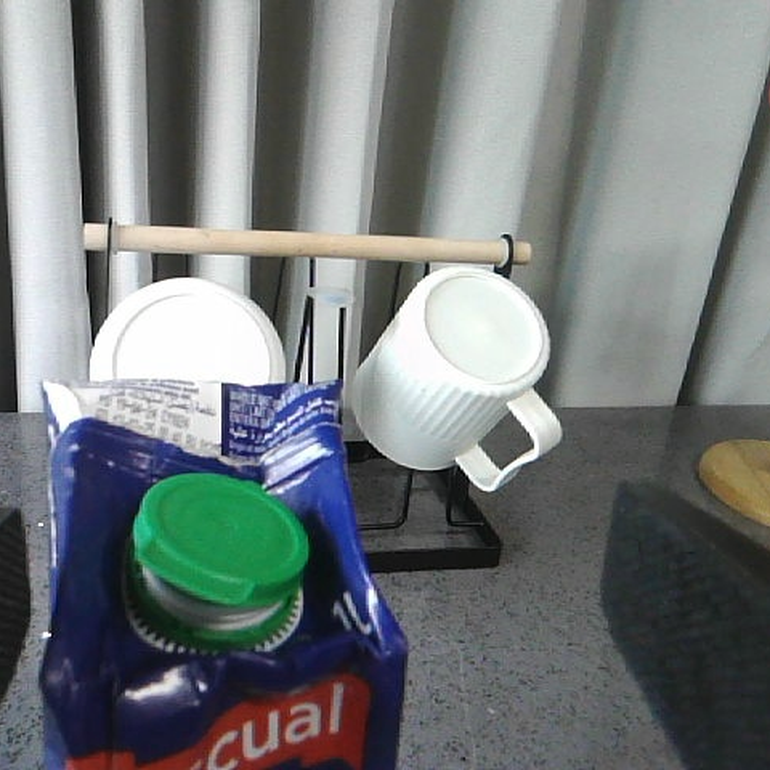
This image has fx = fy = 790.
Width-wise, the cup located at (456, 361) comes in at 9.9 cm.
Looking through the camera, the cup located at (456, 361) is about 37.5 cm away.
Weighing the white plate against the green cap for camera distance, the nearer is the green cap.
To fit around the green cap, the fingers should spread 3.0 cm.
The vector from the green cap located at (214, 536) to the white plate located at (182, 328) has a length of 22.8 cm.
